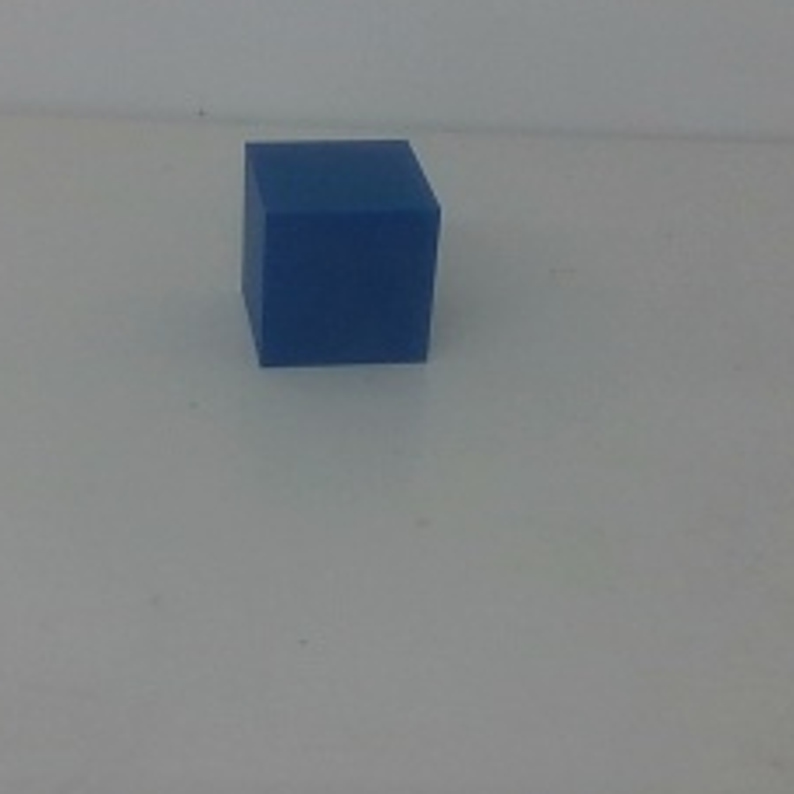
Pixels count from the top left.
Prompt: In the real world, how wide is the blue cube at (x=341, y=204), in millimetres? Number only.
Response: 54

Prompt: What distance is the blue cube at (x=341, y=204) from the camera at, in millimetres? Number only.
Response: 445

